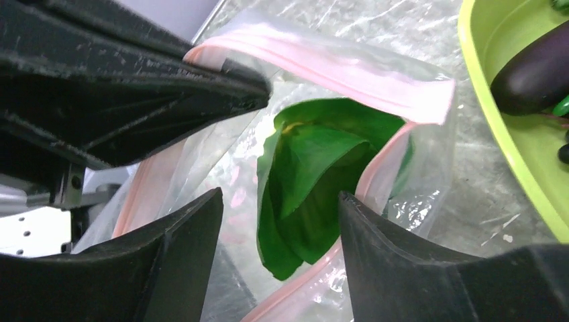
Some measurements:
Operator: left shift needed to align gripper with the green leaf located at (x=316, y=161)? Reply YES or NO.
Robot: NO
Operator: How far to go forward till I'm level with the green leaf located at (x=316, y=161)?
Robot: 14 mm
